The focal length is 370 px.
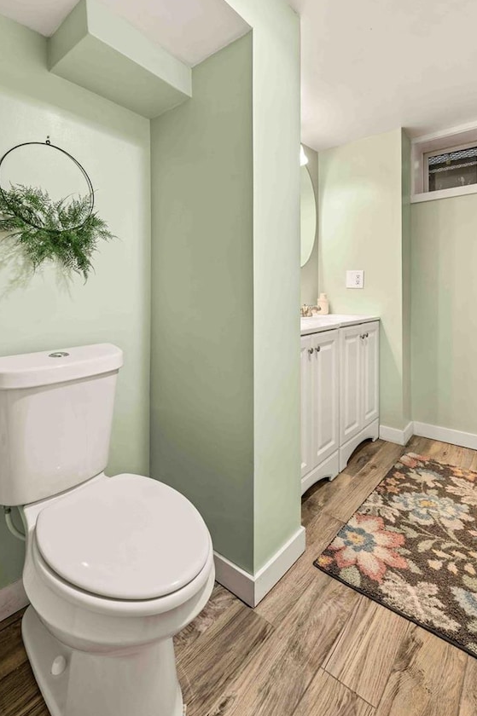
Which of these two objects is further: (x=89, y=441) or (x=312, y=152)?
(x=312, y=152)

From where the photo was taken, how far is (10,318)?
1.22m

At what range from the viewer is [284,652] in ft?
3.72

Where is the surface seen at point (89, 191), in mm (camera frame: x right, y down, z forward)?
(-565, -631, 1381)

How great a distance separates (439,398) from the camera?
2638 mm

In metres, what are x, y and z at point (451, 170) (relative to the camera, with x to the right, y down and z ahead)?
(1.49, -1.32, 2.58)

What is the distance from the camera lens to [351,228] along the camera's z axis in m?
2.62

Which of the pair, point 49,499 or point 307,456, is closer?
point 49,499

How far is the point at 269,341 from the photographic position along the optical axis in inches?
51.0

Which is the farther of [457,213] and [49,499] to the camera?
[457,213]

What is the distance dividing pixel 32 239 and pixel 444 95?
7.35ft

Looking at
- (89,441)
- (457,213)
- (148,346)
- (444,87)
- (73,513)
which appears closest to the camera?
(73,513)

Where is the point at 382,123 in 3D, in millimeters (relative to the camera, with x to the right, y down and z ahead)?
(902, -1474, 2297)

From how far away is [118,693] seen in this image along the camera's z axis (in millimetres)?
856

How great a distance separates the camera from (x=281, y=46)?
1301 mm

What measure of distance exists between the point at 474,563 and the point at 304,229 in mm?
2107

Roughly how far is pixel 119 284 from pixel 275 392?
0.77 m

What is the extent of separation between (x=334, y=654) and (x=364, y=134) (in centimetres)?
278

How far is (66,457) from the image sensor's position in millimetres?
1135

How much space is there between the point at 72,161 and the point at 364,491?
6.72 feet

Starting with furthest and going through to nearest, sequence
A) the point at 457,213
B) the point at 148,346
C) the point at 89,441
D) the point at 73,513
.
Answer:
the point at 457,213 → the point at 148,346 → the point at 89,441 → the point at 73,513

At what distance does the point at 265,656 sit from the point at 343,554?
0.55 metres

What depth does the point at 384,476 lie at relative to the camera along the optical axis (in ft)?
7.12
